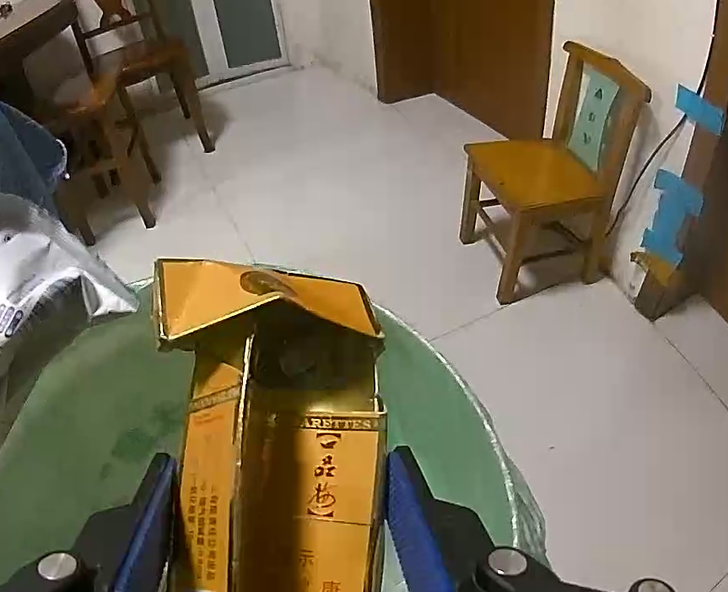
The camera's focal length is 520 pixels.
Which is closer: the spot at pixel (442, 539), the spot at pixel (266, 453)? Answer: the spot at pixel (442, 539)
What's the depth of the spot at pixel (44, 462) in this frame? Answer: roughly 18.7 centimeters
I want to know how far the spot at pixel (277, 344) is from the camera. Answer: roughly 12.0 centimeters
